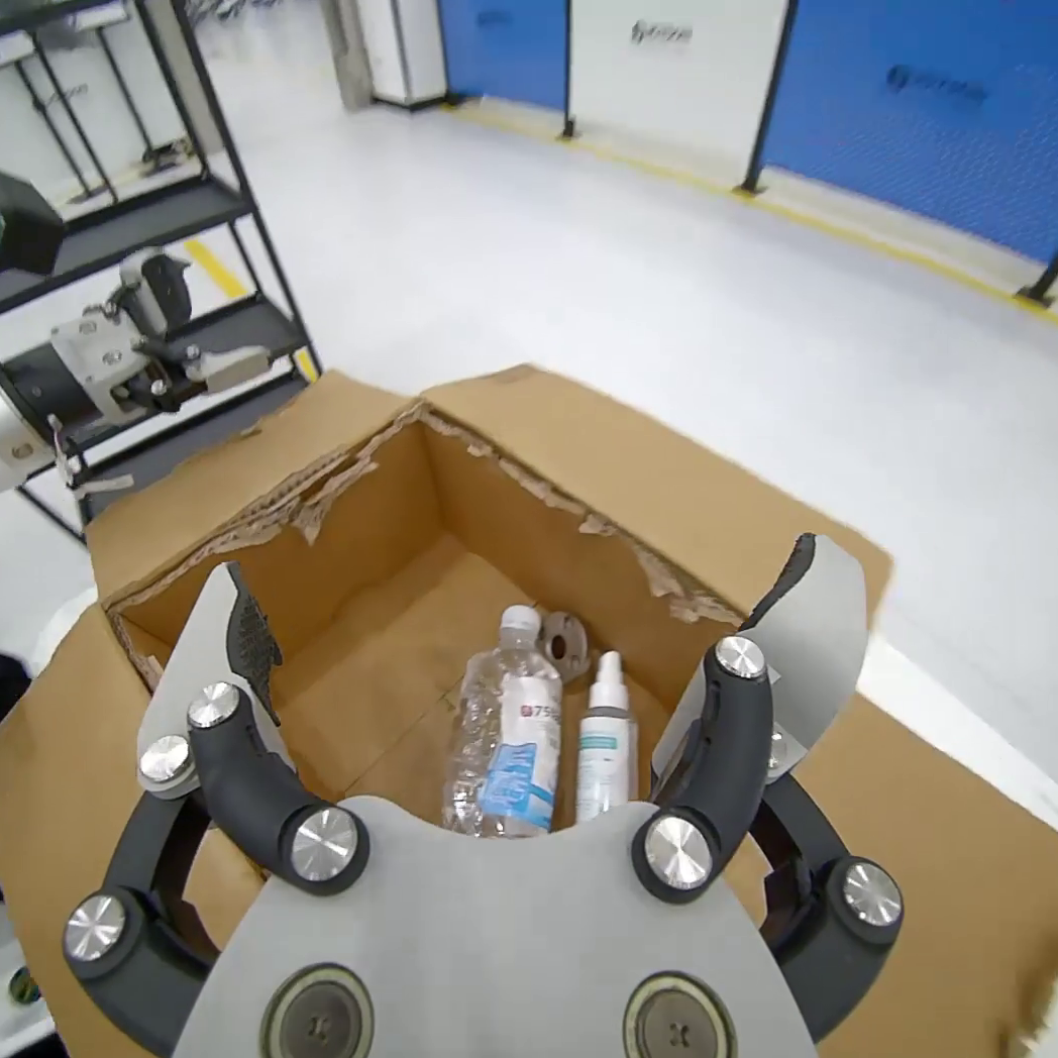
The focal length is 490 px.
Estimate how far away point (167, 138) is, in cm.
320.9
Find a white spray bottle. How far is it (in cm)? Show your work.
Location: (604, 749)
Edge pixels: (578, 736), (637, 738)
Apparent span = √((637 - 578)² + (738 - 736)²) = 59 px
Physical span ≈ 4.0 cm
Depth = focal length · physical span / apparent span = 490 · 4.0 / 59 = 33.2 cm
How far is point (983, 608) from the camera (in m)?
1.07
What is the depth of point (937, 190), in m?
1.90
